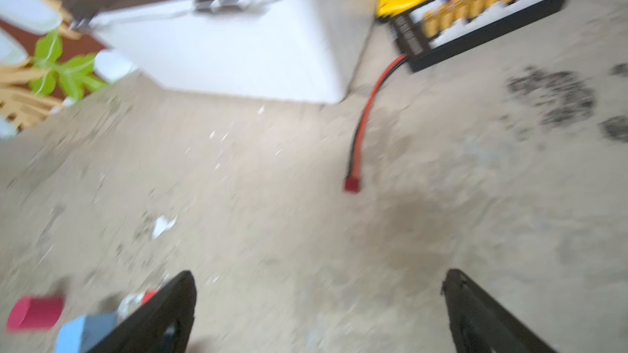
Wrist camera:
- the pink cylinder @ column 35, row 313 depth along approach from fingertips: 98 millimeters
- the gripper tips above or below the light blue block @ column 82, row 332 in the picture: Above
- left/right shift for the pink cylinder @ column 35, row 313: Left by 289 millimeters
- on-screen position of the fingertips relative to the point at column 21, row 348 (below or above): Above
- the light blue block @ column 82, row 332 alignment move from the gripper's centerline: Left by 205 millimeters and down by 152 millimeters
